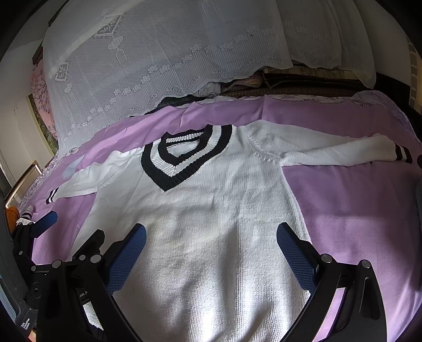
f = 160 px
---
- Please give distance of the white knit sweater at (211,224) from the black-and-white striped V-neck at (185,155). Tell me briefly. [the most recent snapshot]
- They're about 14.8 cm apart.
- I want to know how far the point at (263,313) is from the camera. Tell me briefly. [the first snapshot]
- 7.5 cm from the camera.
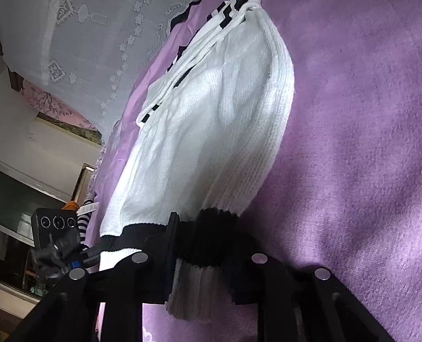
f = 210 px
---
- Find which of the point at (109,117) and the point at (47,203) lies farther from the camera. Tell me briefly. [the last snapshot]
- The point at (47,203), it's more distant.
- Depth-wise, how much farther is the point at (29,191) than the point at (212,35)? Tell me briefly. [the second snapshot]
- That's about 116.9 cm.
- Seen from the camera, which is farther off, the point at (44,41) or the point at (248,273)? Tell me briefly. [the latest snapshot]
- The more distant is the point at (44,41).
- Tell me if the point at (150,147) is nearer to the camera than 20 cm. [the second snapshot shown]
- No.
